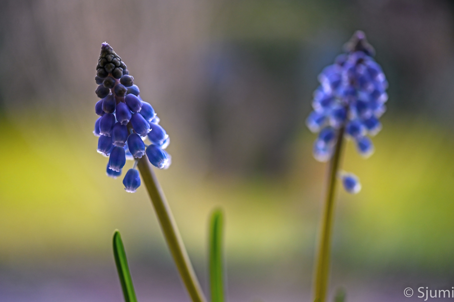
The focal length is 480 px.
Input: Give me the depth of the curved grass blade near [123, 269]. Roughly is fine. Say it as you would aloud.
Output: One hundred twenty-three millimetres.
